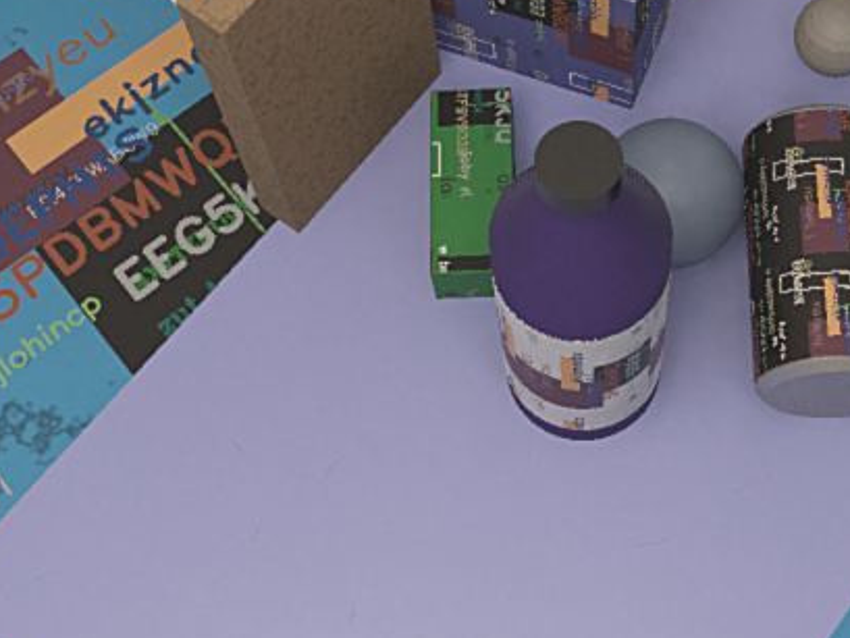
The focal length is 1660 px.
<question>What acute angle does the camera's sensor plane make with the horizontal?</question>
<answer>23°</answer>
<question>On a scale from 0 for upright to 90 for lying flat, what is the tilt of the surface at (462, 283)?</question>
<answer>1°</answer>
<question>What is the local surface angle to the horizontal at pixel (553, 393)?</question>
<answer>90°</answer>
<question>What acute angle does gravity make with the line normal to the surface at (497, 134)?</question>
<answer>0°</answer>
